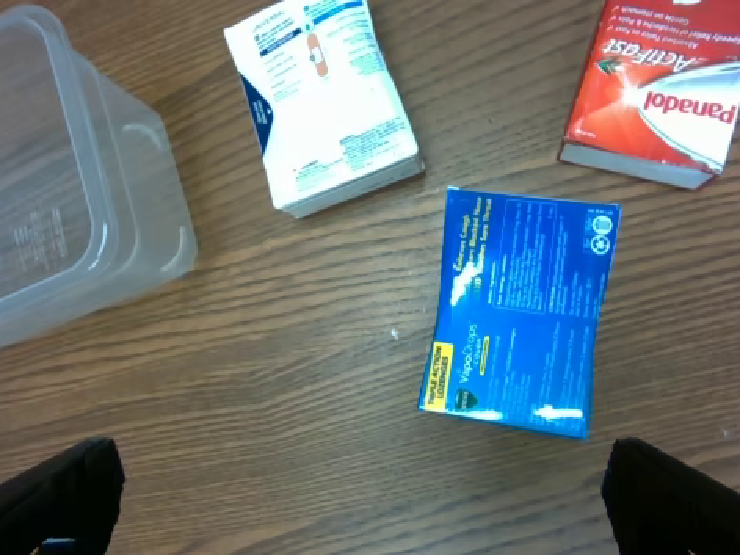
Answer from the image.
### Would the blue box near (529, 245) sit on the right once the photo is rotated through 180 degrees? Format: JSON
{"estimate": "no"}

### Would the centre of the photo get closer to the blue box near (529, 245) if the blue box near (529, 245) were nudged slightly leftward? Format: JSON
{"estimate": "yes"}

